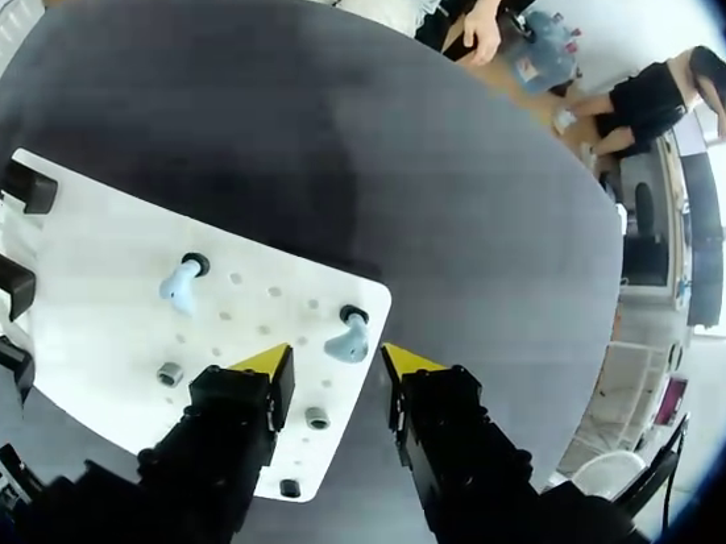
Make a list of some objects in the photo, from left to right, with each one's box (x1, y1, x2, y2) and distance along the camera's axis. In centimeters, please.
metal nut: [157, 362, 183, 389], 10.5 cm
light blue plastic knob: [159, 259, 202, 316], 9.0 cm
metal nut: [304, 407, 331, 431], 12.2 cm
light blue plastic knob: [324, 313, 369, 364], 10.8 cm

